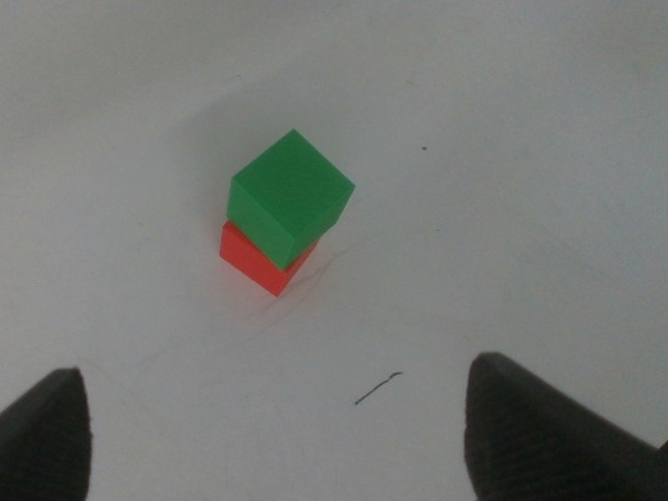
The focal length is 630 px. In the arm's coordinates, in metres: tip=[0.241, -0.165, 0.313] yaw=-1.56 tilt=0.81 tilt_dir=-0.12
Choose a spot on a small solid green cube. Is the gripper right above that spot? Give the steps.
Small solid green cube: at (291, 198)
Where the gripper would land: below the image
Error right in the image ≈ 0.036 m
Error up in the image ≈ 0.148 m
Image right, in the arm's axes = (cos(yaw), sin(yaw)) = (cos(-1.56), sin(-1.56)) = (0.011, -1.000)
Image up, in the arm's axes = (-sin(yaw), cos(yaw)) = (1.000, 0.011)
Move = error right · image right + error up · image up = 0.036 · (0.011, -1.000) + 0.148 · (1.000, 0.011) = (0.148, -0.034) m
Target = tip + move = (0.241, -0.165) + (0.148, -0.034) = (0.389, -0.199) m
Length of the move = √(0.148² + (-0.034)²) = 0.152 m
Lined up (within 0.02 m)? 0.152 ≥ 0.02, so no
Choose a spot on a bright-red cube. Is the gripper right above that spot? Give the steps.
Bright-red cube: at (252, 262)
Where the gripper would land: below the image
Error right in the image ≈ 0.023 m
Error up in the image ≈ 0.144 m
Image right, in the arm's axes = (cos(yaw), sin(yaw)) = (cos(-1.56), sin(-1.56)) = (0.011, -1.000)
Image up, in the arm's axes = (-sin(yaw), cos(yaw)) = (1.000, 0.011)
Move = error right · image right + error up · image up = 0.023 · (0.011, -1.000) + 0.144 · (1.000, 0.011) = (0.144, -0.021) m
Target = tip + move = (0.241, -0.165) + (0.144, -0.021) = (0.385, -0.186) m
Length of the move = √(0.144² + (-0.021)²) = 0.146 m
Lined up (within 0.02 m)? 0.146 ≥ 0.02, so no
